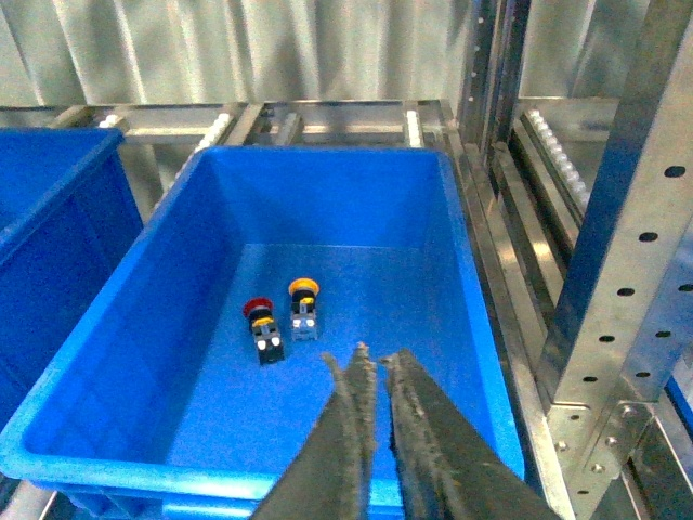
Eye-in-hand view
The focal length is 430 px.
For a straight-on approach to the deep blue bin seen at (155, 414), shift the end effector 0.212 metres left and 0.294 metres down.
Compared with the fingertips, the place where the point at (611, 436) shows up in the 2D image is lower.
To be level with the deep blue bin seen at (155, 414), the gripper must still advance 0.237 metres.
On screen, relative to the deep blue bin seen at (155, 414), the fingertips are higher.
